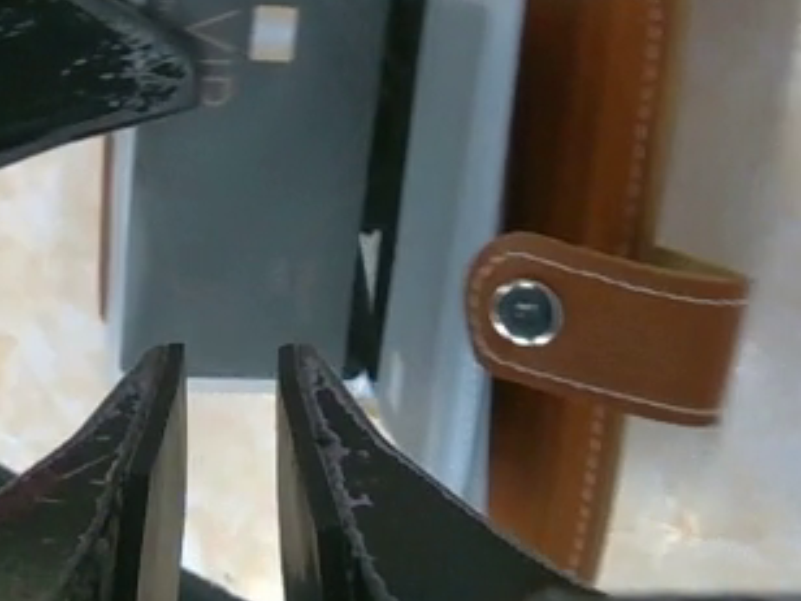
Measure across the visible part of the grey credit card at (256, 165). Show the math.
Real size ≈ 5.1 cm
Endpoints: (117, 157), (366, 173)
Size in pixels = √((366 − 117)² + (173 − 157)²) = 250 px
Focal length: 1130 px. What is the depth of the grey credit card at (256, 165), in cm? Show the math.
Distance from the camera = focal length × real size ÷ size in pixels = 1130 × 5.1 ÷ 250 = 23.1 cm
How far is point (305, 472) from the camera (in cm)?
9.9
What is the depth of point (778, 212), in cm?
20.1
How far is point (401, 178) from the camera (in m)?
0.22
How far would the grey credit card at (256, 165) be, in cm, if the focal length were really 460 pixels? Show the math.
Distance from the camera = focal length × real size ÷ size in pixels = 460 × 5.1 ÷ 250 = 9.4 cm
